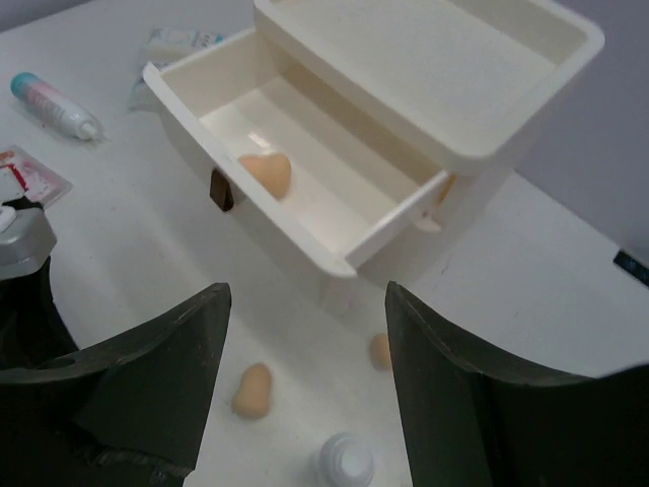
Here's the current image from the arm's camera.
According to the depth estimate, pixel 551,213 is 23.3in from the camera.
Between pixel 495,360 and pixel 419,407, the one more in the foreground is pixel 495,360.
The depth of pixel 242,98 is 16.8in.
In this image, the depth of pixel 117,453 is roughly 2.8in.
